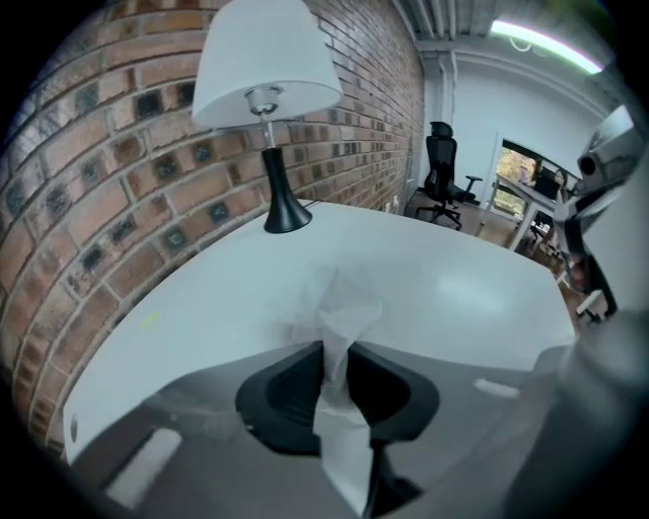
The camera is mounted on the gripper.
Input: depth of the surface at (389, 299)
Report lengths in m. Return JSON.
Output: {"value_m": 0.143}
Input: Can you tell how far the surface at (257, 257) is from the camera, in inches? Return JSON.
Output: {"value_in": 8.5}
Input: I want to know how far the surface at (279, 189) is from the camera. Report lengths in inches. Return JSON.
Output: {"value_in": 9.4}
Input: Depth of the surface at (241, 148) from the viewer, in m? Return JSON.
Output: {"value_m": 0.248}
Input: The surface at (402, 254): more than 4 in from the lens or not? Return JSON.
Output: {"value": true}
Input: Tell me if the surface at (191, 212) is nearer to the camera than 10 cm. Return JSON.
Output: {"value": false}
